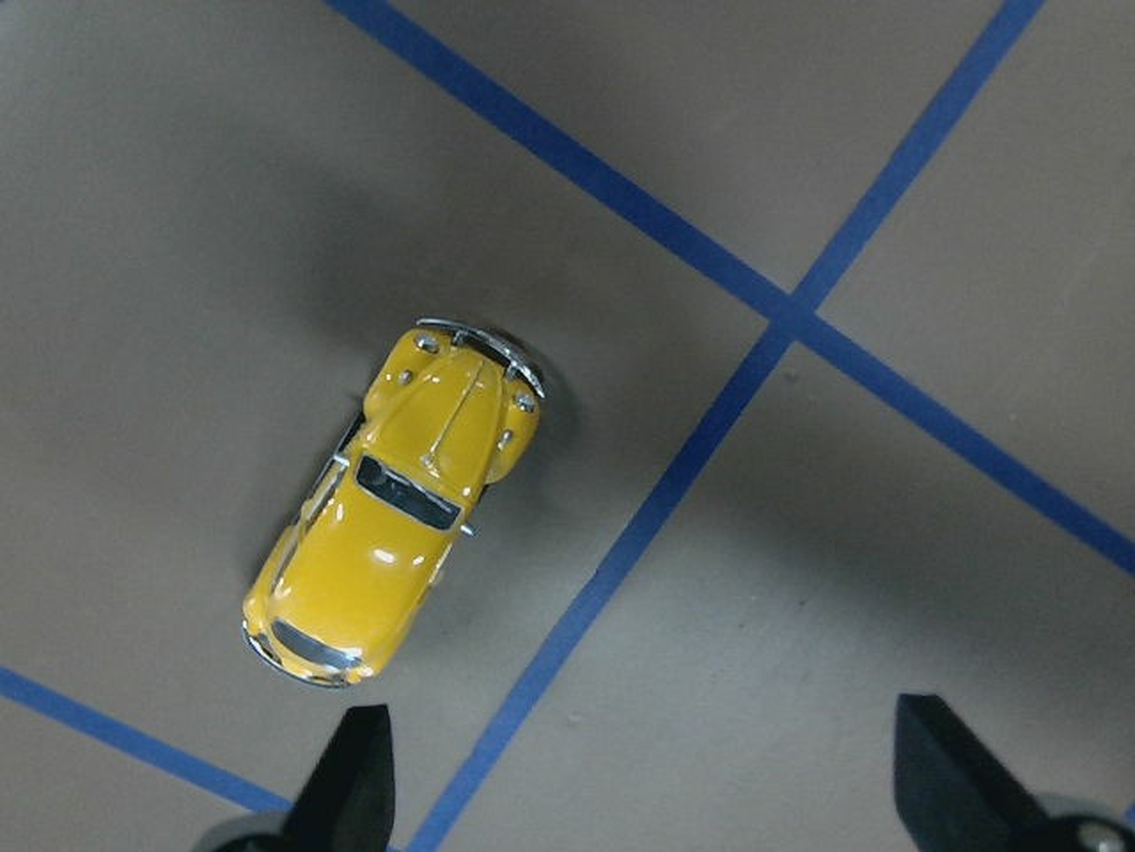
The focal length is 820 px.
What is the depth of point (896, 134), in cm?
24.9
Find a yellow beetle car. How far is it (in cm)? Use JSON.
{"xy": [447, 421], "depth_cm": 23.3}
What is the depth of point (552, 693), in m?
0.288
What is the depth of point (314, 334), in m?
0.250
